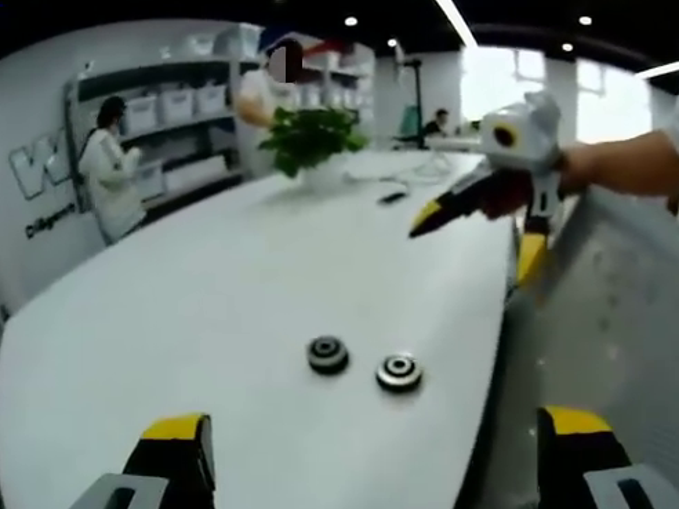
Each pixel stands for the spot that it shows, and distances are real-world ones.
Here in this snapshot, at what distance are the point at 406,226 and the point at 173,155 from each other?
260.2 cm

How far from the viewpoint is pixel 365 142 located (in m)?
0.90

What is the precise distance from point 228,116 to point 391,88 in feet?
10.39

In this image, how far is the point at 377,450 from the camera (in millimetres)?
195

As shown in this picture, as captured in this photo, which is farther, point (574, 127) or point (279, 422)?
point (574, 127)

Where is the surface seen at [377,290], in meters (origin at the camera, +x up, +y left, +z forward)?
(-0.050, -0.053, 0.406)

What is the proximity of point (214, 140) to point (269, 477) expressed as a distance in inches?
120.04

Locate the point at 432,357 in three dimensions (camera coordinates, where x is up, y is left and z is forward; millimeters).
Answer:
(-107, -96, 279)

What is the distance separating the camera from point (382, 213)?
2.339 ft

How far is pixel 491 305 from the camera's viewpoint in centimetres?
34.2

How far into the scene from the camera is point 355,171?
1294 mm

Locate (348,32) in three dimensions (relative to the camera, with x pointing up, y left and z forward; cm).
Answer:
(357.9, -2.9, 372.4)

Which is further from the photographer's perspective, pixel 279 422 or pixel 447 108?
pixel 447 108

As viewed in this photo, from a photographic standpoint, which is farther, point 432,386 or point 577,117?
point 577,117

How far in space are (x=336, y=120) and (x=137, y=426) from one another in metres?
0.92

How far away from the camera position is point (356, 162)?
5.164ft

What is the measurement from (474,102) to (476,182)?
4747 millimetres

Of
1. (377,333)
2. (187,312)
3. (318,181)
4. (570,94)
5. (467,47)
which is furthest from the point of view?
(467,47)

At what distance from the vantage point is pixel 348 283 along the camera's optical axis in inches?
17.05

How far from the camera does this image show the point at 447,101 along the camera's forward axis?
4066mm

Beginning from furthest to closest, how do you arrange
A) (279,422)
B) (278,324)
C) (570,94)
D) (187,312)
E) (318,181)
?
(570,94), (318,181), (187,312), (278,324), (279,422)

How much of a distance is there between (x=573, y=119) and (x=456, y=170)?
414.5 centimetres

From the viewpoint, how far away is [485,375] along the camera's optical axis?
0.24 meters
